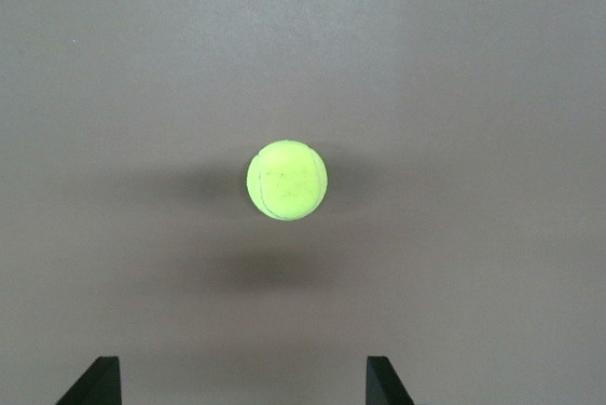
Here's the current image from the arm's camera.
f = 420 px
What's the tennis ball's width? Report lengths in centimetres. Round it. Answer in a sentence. The tennis ball is roughly 6 cm across.
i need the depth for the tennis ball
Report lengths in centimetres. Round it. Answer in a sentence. The camera sees the tennis ball at a depth of 32 cm.
